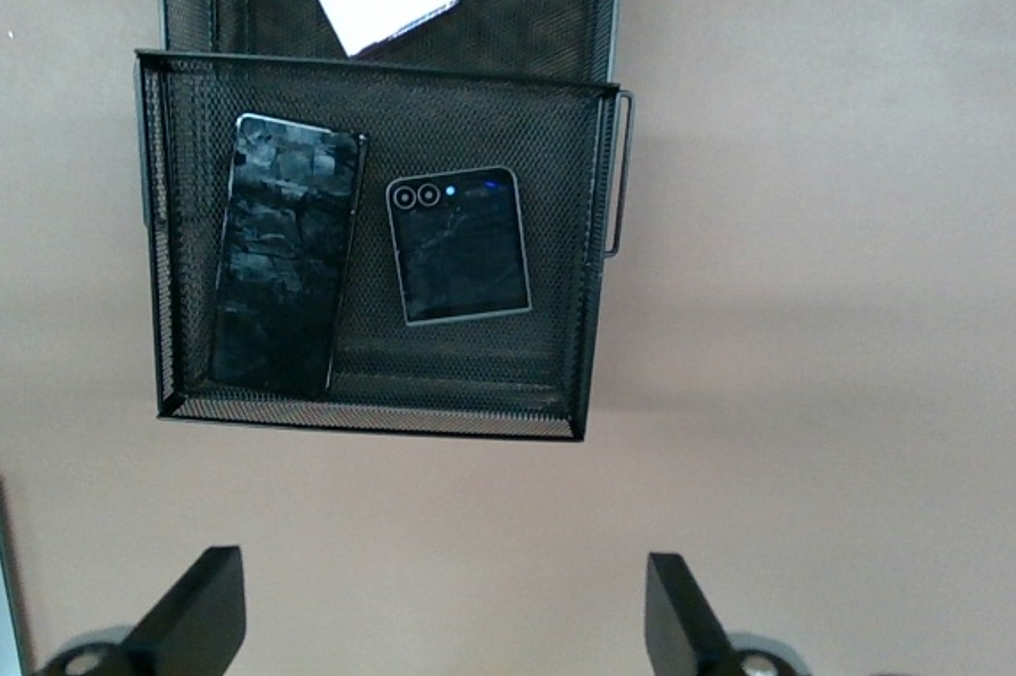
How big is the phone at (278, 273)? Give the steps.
Physical size: about 15.7 cm
Edges: (261, 390), (302, 125)
Size in the image = sqrt((302 - 261)^2 + (390 - 125)^2) = 268 px
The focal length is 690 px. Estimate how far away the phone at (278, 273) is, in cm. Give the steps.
Depth = focal length * physical size / size in the image = 690 * 15.7 / 268 = 40.4 cm
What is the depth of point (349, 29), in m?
0.481
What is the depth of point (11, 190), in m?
0.504
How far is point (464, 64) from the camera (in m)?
0.488
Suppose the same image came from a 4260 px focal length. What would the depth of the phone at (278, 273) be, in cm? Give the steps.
Depth = focal length * physical size / size in the image = 4260 * 15.7 / 268 = 249.6 cm
